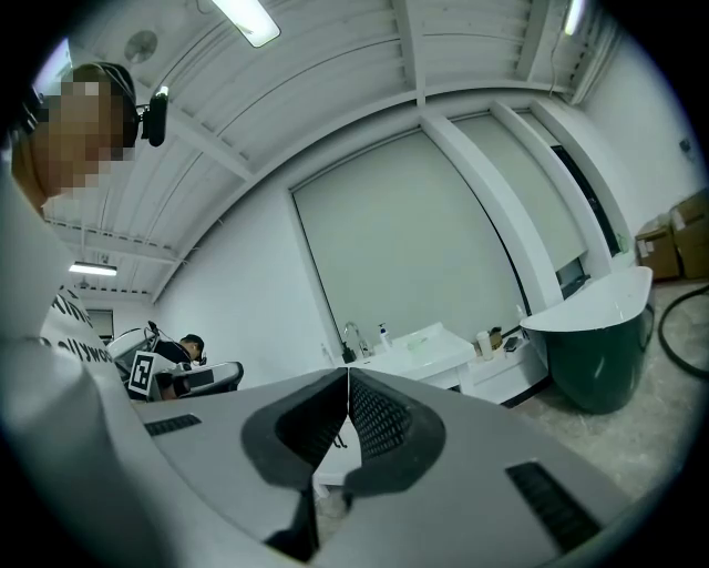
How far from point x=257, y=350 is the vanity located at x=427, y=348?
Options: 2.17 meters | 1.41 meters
1.41 meters
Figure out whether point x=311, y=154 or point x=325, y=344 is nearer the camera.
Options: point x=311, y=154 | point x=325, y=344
point x=325, y=344
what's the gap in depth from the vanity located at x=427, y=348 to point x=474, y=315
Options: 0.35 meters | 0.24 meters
0.35 meters
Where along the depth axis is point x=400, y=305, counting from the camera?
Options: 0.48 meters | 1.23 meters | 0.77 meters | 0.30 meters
1.23 meters
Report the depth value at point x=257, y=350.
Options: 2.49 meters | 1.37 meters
1.37 meters
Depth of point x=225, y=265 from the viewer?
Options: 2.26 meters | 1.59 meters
1.59 meters
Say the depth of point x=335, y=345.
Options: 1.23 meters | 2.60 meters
1.23 meters
